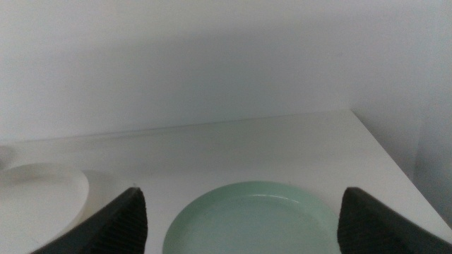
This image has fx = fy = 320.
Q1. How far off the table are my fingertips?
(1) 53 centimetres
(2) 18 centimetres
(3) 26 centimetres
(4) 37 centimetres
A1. (2) 18 centimetres

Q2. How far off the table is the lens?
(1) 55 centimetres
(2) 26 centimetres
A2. (2) 26 centimetres

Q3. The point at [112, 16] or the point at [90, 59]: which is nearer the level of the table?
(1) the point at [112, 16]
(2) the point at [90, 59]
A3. (2) the point at [90, 59]

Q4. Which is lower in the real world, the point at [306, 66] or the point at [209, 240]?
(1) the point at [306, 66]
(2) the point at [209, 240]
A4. (2) the point at [209, 240]

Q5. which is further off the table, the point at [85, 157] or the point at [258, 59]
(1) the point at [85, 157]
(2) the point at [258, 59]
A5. (2) the point at [258, 59]

